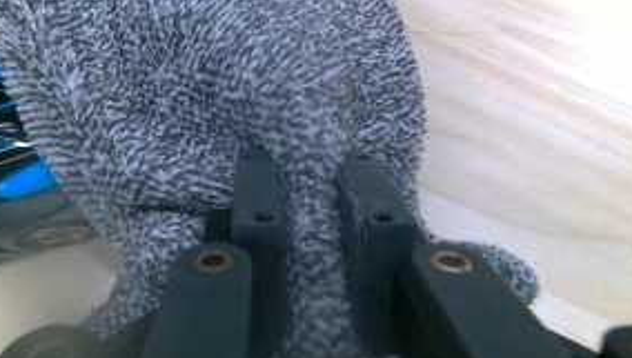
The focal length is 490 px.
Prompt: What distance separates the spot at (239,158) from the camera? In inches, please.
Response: Estimated at 3.7 inches.

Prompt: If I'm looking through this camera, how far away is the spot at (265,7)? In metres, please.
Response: Depth: 0.111 metres.

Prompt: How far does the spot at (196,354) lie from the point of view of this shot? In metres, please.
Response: Roughly 0.052 metres.

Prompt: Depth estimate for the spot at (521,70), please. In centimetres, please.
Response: Approximately 17.1 centimetres.

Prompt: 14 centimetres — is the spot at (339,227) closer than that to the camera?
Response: Yes

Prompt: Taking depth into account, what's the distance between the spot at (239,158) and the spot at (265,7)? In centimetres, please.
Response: Looks like 4.0 centimetres.

